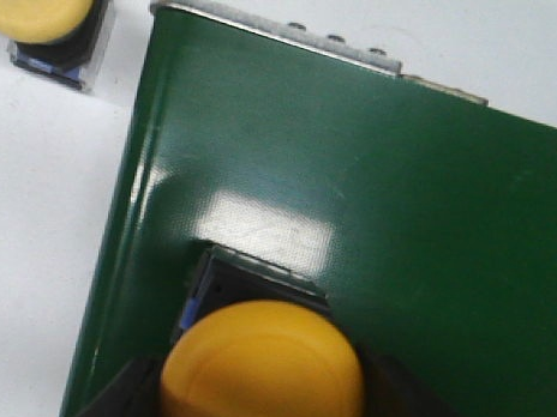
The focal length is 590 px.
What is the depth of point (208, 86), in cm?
18.4
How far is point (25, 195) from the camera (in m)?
0.244
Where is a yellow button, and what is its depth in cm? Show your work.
Position in the image: (262, 380)
Edge pixels: (161, 402), (363, 402)
Size in pixels = 363 - 161 = 202 px
Physical size ~ 4.0 cm
Depth = focal length * physical size / size in pixels = 590 * 4.0 / 202 = 11.7 cm
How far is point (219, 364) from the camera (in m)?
0.112
